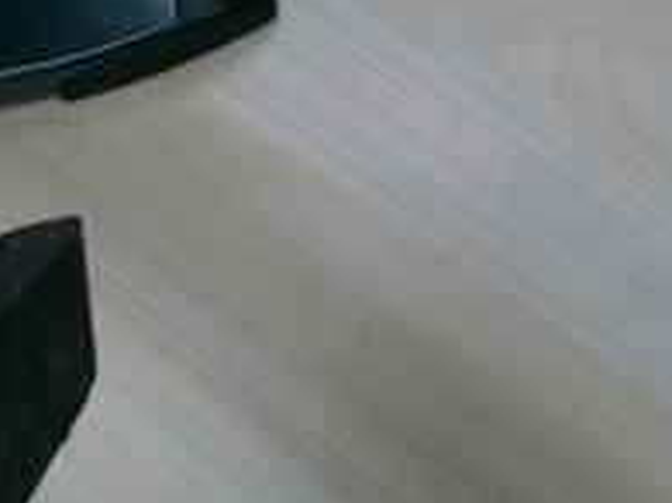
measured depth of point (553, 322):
17.6 cm
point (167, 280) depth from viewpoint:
18.7 cm
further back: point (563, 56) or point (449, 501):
point (563, 56)
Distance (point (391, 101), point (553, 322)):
6.9 cm
